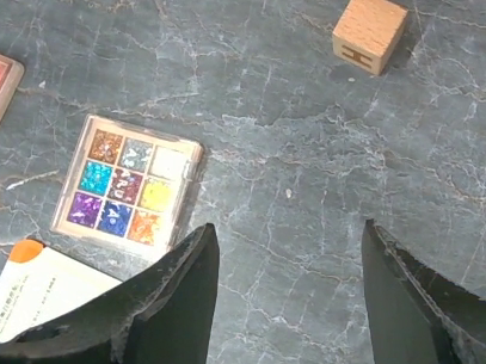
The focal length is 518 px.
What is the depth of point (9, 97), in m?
0.32
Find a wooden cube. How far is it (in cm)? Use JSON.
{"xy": [370, 30], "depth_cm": 26.9}
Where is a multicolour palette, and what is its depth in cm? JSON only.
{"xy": [128, 185], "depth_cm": 29.6}
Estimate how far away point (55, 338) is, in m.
0.07
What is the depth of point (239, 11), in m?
0.31
